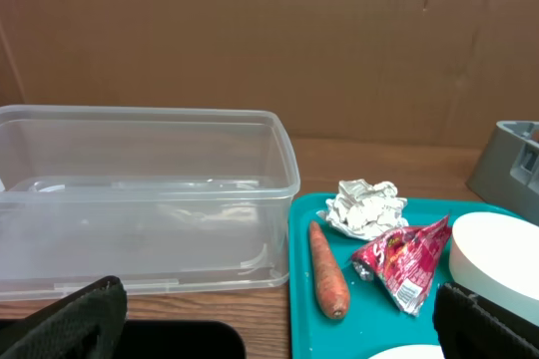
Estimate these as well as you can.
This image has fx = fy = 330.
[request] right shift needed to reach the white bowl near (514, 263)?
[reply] yep
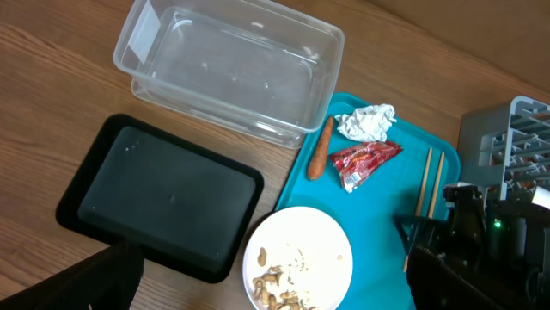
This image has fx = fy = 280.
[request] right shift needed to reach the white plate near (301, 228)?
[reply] yep
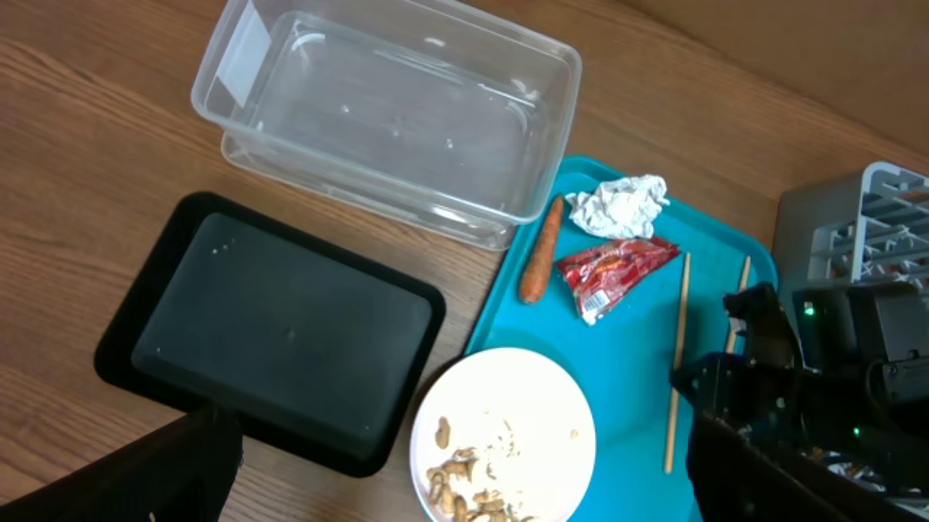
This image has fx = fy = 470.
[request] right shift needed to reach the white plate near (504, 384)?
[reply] yep
